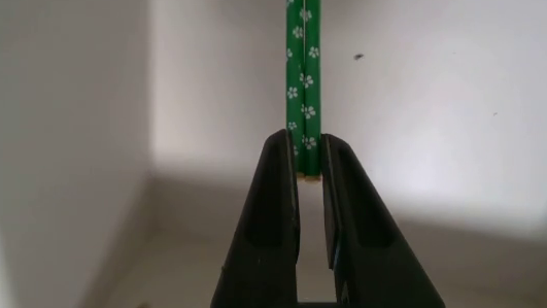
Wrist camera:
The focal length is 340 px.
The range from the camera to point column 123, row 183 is 23.0cm.
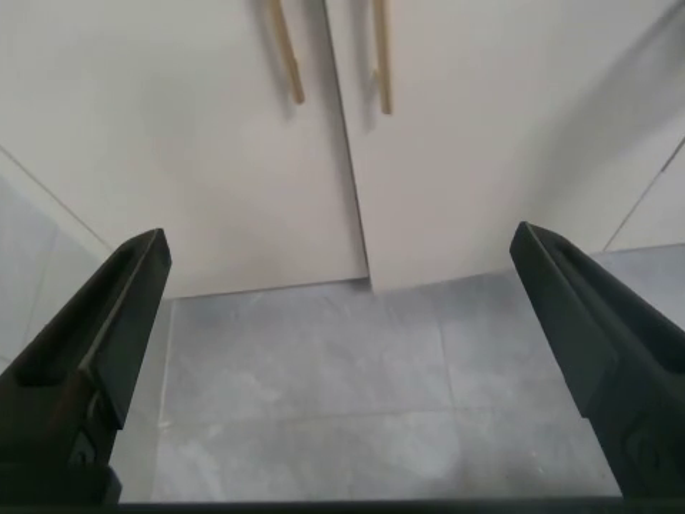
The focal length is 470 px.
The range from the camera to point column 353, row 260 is 83.8cm.
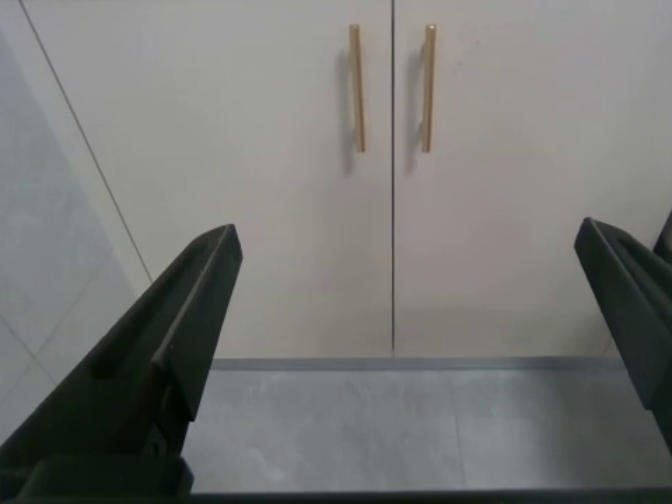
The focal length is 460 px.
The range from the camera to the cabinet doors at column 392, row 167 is 62.8cm.
